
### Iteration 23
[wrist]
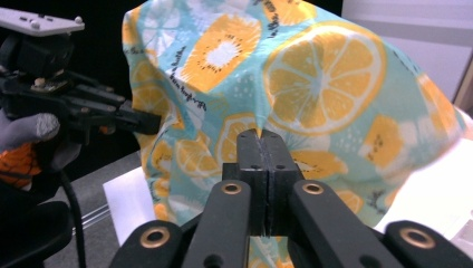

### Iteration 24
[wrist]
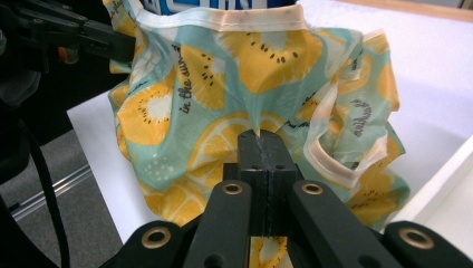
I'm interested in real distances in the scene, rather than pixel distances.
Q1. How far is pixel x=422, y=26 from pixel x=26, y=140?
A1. approx. 52.8 cm

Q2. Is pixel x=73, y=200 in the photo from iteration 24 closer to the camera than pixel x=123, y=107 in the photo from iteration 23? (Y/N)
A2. N

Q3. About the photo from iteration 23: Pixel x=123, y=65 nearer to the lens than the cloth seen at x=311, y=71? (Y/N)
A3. N

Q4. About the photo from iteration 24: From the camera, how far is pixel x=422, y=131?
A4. approx. 21.8 cm

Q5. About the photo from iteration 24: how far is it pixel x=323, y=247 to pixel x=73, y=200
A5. approx. 130.8 cm

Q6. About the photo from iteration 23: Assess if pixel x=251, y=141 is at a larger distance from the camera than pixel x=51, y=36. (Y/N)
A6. N

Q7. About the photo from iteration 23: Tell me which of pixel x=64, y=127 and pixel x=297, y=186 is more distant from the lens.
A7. pixel x=64, y=127

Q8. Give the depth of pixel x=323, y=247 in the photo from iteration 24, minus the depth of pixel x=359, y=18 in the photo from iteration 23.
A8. -136.5 cm

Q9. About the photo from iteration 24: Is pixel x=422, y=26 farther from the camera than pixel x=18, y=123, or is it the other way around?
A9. pixel x=422, y=26

